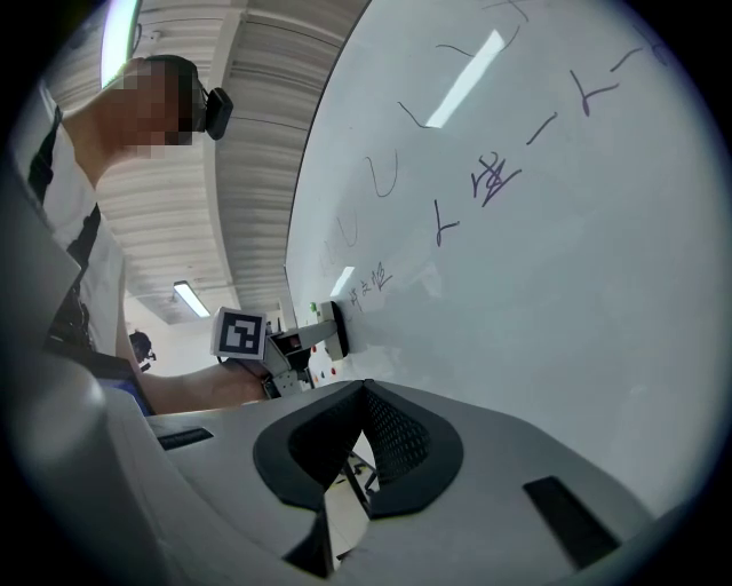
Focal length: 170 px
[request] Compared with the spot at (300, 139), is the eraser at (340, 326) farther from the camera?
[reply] No.
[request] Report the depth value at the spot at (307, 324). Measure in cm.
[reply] About 61.6 centimetres.
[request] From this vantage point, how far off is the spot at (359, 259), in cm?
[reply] About 24.7 centimetres.
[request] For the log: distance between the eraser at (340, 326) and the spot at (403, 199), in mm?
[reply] About 245 millimetres.
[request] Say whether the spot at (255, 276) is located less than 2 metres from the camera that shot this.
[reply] No.
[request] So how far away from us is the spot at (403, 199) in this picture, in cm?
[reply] About 16.2 centimetres.
